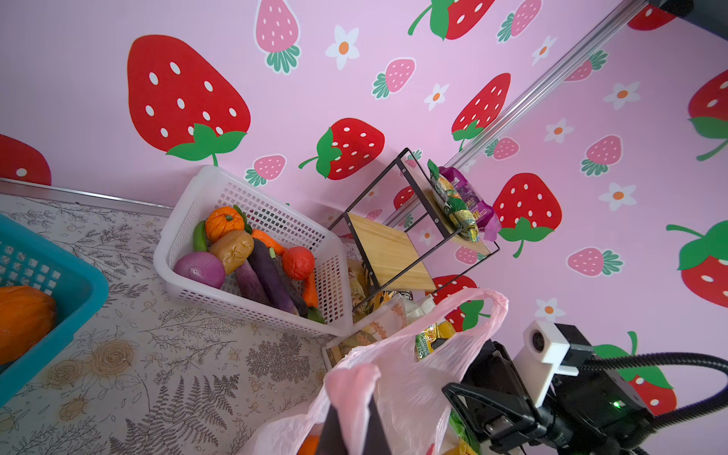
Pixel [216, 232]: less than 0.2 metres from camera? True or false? false
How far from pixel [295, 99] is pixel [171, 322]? The distance is about 0.410 metres.
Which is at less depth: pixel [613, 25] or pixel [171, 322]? That's pixel [171, 322].
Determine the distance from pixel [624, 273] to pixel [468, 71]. Best guess: 0.562 metres.
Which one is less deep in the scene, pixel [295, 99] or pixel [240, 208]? Should be pixel [295, 99].
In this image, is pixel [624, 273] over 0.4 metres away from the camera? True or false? true
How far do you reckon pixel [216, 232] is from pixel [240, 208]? Around 0.085 metres.
